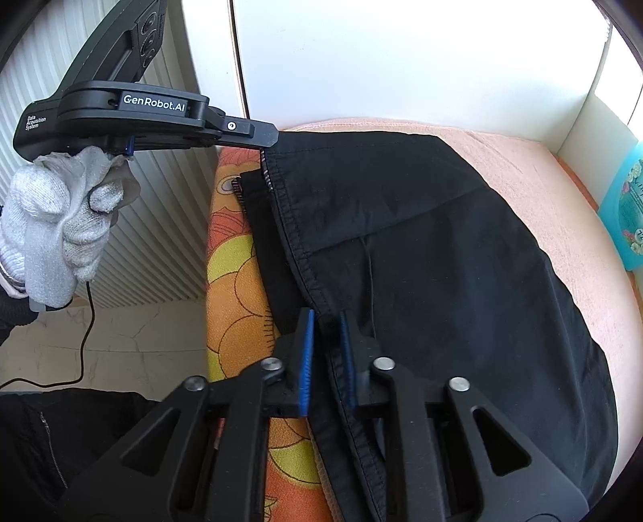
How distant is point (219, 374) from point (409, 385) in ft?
0.297

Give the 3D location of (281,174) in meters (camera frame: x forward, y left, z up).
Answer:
(0.161, 0.029, 0.055)

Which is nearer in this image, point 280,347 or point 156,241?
point 280,347

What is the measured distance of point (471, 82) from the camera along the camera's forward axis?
208mm

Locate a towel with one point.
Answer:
[562, 208]

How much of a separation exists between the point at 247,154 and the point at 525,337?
27.3 cm

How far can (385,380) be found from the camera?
71mm

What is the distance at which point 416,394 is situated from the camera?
6.2 centimetres

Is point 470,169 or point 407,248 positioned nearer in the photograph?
point 407,248

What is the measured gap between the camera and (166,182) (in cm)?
43.0

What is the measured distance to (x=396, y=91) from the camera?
22.2cm

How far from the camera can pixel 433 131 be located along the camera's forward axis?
9.96 inches

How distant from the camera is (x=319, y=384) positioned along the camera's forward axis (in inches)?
4.13

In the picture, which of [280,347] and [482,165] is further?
[482,165]

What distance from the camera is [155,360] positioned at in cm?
72.0

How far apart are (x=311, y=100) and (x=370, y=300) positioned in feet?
0.683

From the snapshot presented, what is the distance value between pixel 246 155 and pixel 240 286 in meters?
0.136

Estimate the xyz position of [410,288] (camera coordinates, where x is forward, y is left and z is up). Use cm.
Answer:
(13.9, -5.1, -2.0)
